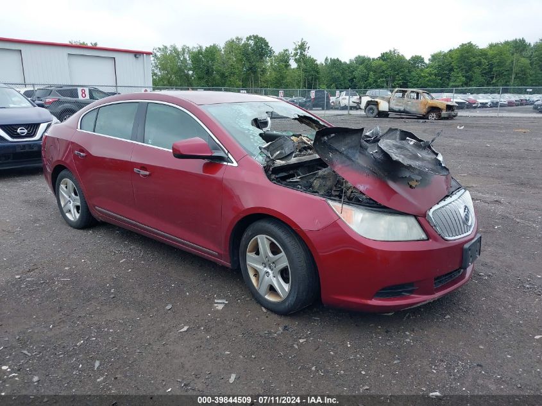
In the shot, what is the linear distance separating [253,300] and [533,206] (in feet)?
15.6

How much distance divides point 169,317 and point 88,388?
841 mm

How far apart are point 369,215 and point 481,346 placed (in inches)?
45.7

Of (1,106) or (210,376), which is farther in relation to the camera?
(1,106)

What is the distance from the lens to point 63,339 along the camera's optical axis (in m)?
2.99

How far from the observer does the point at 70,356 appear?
2.81 metres

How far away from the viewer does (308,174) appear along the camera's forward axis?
3.42 metres

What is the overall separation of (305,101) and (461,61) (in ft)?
196

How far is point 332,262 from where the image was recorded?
289cm

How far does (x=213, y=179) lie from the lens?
11.4ft

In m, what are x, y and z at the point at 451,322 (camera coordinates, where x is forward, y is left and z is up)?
(3.18, -1.33, -0.88)

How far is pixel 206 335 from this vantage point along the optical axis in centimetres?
305

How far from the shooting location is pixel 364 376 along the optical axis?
262 centimetres

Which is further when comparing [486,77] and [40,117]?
[486,77]

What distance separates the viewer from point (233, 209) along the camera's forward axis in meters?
3.33

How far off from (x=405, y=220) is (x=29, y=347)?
8.70ft

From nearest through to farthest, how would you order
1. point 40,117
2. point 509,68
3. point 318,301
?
point 318,301 < point 40,117 < point 509,68

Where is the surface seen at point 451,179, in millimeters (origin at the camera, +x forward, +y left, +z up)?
(3598, -1507, 192)

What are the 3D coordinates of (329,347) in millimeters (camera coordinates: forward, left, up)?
(2895, -391, -972)

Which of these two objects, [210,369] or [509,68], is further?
[509,68]

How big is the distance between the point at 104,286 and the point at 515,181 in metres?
7.21

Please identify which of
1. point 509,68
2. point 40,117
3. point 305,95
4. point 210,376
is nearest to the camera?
point 210,376

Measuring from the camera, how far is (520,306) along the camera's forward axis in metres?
3.40
